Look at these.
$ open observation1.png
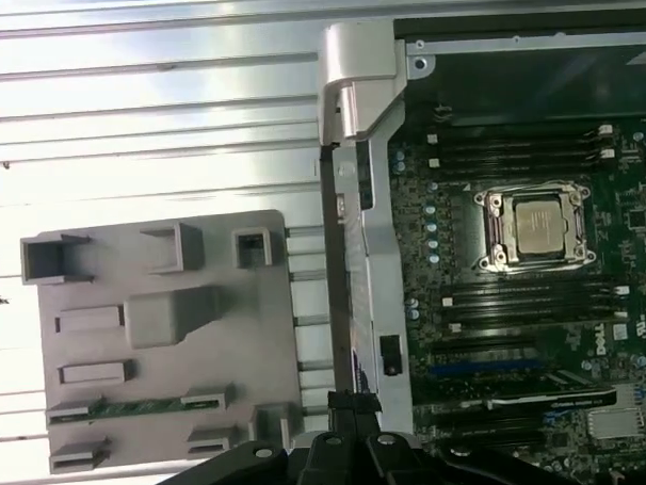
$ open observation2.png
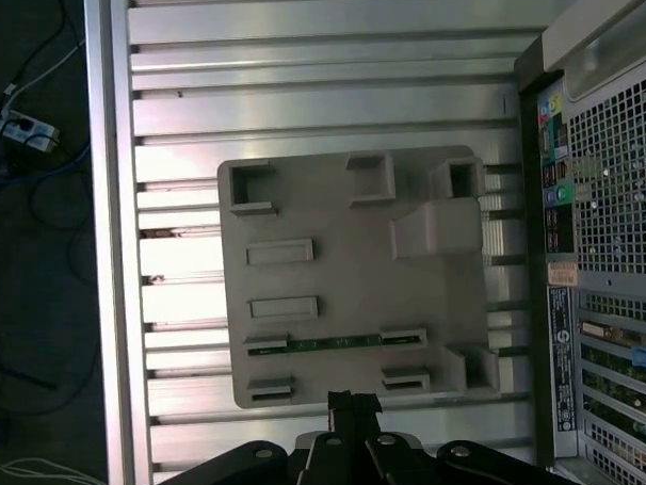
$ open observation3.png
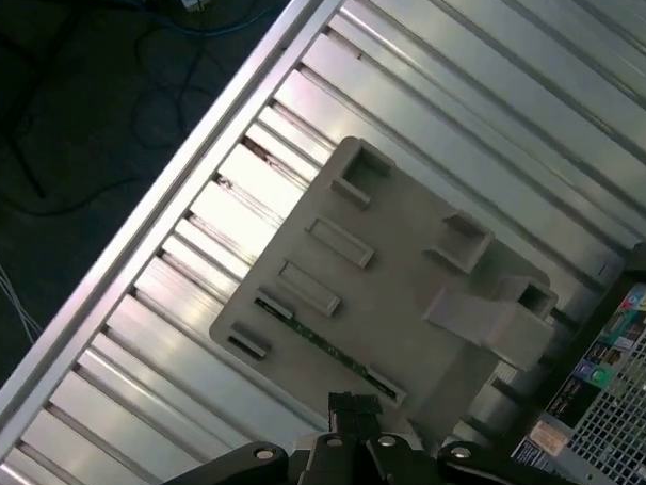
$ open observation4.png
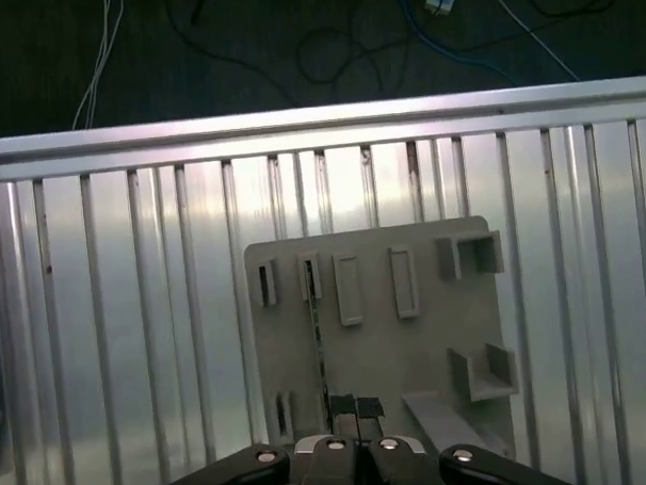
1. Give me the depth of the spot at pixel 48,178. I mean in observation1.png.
37.7 centimeters
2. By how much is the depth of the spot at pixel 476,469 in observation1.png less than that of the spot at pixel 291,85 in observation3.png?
25.9 centimeters
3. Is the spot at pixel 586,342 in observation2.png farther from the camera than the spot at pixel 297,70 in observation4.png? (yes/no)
no
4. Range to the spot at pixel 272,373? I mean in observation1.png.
36.4 centimeters
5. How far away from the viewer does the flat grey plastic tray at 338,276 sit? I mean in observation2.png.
35.1 centimeters
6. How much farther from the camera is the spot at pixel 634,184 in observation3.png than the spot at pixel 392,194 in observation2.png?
5.1 centimeters
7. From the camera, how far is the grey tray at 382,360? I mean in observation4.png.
35.1 centimeters
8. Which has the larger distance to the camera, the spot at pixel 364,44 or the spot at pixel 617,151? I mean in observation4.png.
the spot at pixel 364,44
